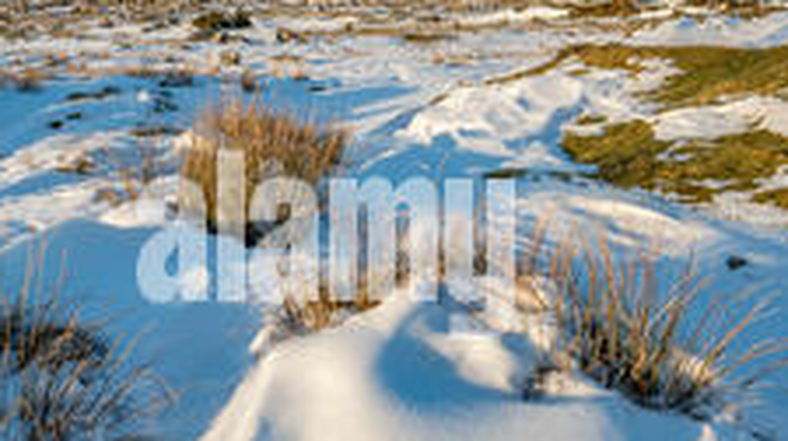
If I'm looking through this camera, how far away is the grass clump @ (x=656, y=327) (metres)?
1.89
